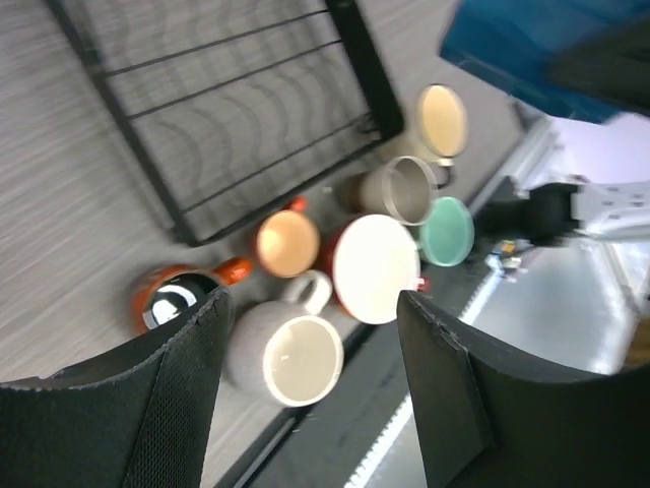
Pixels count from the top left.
Which is it in the photo: is the white mug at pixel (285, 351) up or down from the teal cup?
Answer:
down
right or left: where does the teal cup have to go to get to the white mug?
Answer:
left
At a 5 cm opening, is the white mug too wide for the gripper fingers?
Answer:
yep
